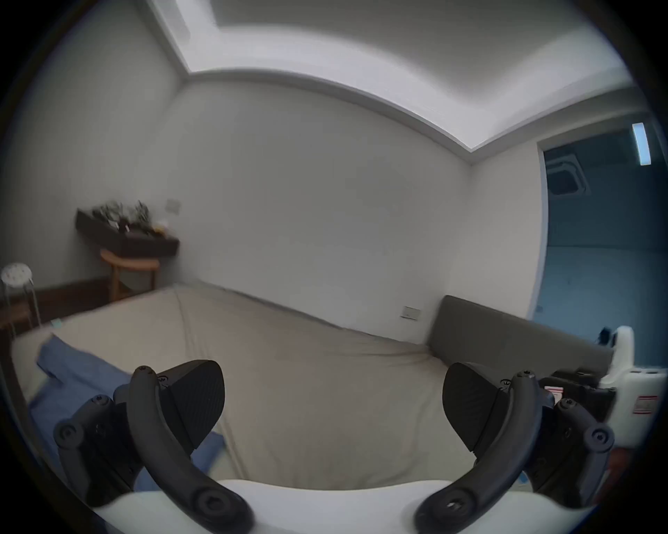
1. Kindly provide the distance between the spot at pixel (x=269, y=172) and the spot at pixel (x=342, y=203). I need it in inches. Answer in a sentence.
As the crow flies, the spot at pixel (x=269, y=172) to the spot at pixel (x=342, y=203) is 24.3 inches.
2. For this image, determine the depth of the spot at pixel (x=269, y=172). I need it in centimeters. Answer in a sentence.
The camera sees the spot at pixel (x=269, y=172) at a depth of 135.2 centimeters.
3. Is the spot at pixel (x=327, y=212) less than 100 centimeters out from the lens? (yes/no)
No
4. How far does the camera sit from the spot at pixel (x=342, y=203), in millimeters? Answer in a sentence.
The camera sees the spot at pixel (x=342, y=203) at a depth of 1443 millimeters.
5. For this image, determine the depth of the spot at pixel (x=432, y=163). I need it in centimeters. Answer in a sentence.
From the viewpoint of this photo, the spot at pixel (x=432, y=163) is 150.1 centimeters away.
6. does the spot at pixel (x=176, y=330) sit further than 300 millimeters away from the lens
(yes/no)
Yes
